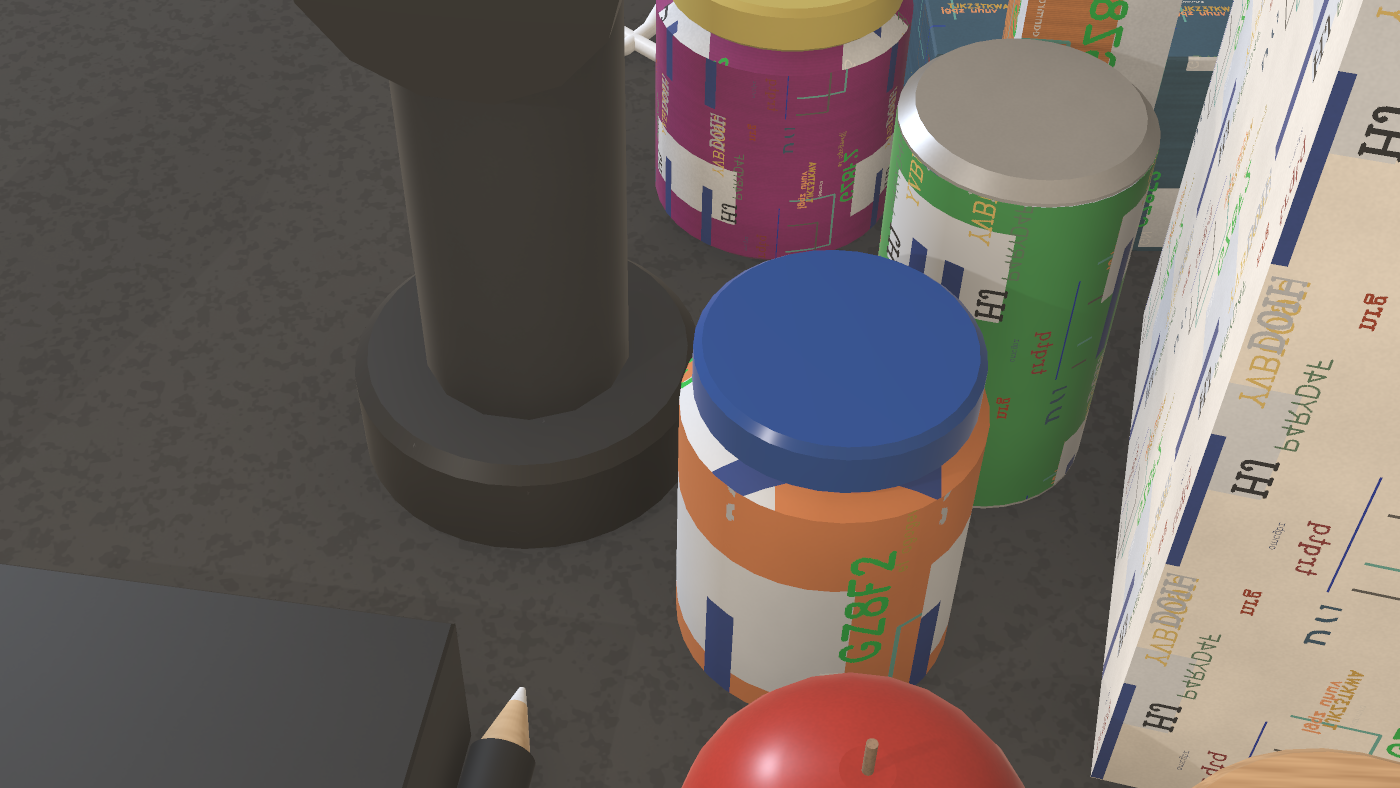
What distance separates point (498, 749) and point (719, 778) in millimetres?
79

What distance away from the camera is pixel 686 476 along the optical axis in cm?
41.3

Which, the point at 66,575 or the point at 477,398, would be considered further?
the point at 477,398

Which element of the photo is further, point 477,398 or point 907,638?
point 477,398

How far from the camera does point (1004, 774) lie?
368mm

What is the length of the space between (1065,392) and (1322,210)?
0.559ft

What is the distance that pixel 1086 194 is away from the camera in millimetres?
415

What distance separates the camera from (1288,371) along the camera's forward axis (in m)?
0.33

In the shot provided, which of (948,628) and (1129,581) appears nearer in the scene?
(1129,581)

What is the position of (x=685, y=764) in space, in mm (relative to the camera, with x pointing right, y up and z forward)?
(-4, -95, 441)

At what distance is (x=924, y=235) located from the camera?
0.44 meters

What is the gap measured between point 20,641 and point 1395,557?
30.6 centimetres

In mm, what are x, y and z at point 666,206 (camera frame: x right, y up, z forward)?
(-11, 63, 578)

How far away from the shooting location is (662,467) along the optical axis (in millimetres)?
486

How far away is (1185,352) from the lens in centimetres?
41.8

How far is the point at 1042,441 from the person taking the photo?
48.0 cm

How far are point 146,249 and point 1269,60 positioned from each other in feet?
1.20

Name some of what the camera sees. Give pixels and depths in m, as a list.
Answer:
- jar (826, 471): 0.378 m
